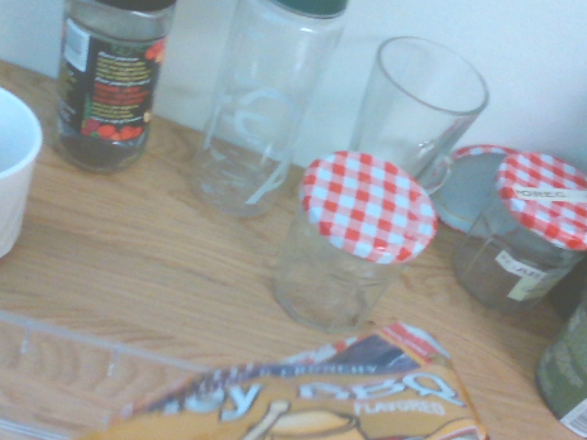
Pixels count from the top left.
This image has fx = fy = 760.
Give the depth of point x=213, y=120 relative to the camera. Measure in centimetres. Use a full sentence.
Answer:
The range from the camera to point x=213, y=120 is 49.3cm.
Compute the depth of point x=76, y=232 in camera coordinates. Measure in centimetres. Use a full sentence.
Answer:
The camera is separated from point x=76, y=232 by 48.1cm.
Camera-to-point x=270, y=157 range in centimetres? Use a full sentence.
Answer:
The photo places point x=270, y=157 at a depth of 49.8cm.
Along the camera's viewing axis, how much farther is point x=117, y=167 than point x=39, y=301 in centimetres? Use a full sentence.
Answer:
Point x=117, y=167 is farther from the camera than point x=39, y=301 by 7.7cm.
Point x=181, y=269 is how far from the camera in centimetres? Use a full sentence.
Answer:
Relative to the camera, point x=181, y=269 sits at a depth of 48.8cm.
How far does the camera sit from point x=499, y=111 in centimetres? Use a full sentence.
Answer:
Point x=499, y=111 has a depth from the camera of 53.3cm.
